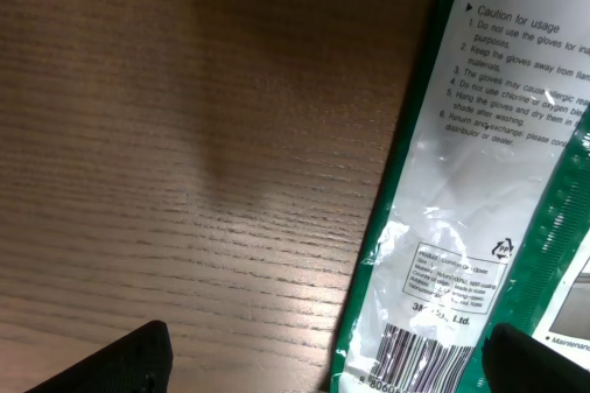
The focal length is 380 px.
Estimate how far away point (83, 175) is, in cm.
13.5
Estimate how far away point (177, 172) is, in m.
0.135
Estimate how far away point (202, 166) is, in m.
0.134
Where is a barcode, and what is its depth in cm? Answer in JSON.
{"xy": [420, 366], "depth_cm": 15.2}
